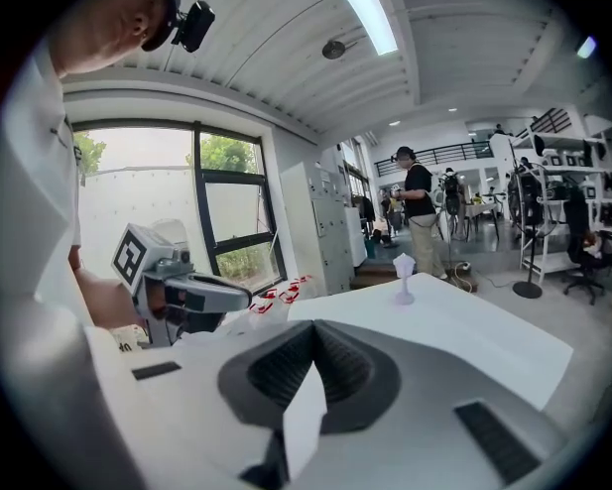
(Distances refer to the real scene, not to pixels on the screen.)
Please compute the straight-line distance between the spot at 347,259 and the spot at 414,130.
~670.9 centimetres

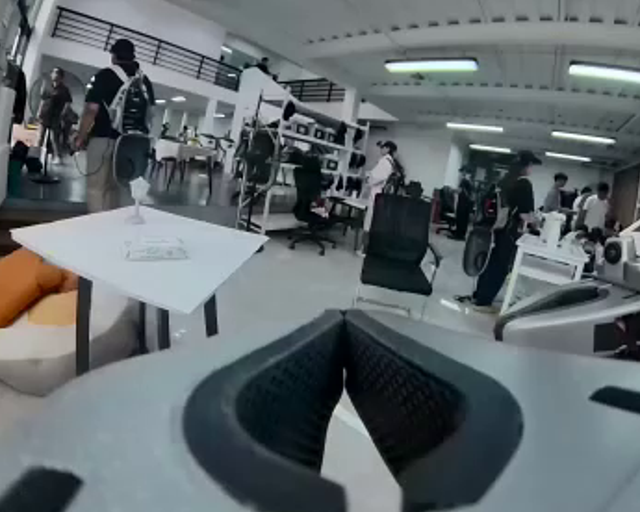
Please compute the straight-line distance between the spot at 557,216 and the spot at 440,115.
~338.6 centimetres

